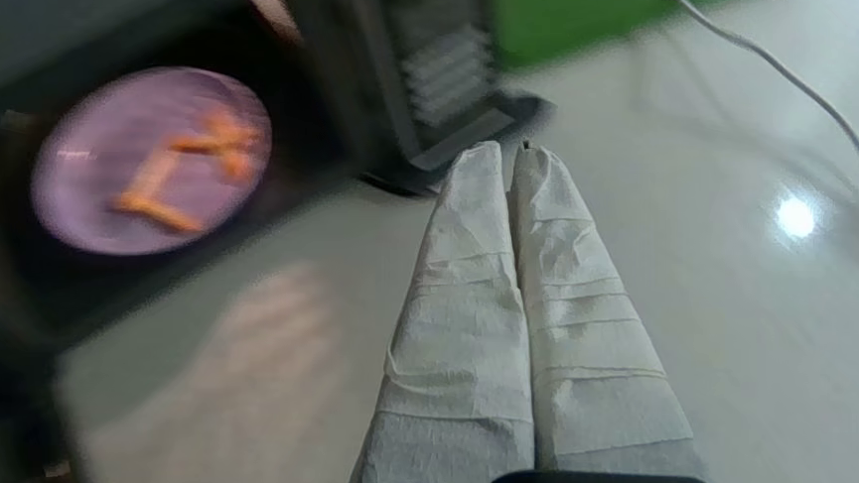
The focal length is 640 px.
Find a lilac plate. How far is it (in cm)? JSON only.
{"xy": [149, 106], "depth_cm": 62.9}
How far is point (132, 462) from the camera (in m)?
0.525
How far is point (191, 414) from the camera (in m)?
0.539
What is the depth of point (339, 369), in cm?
54.1
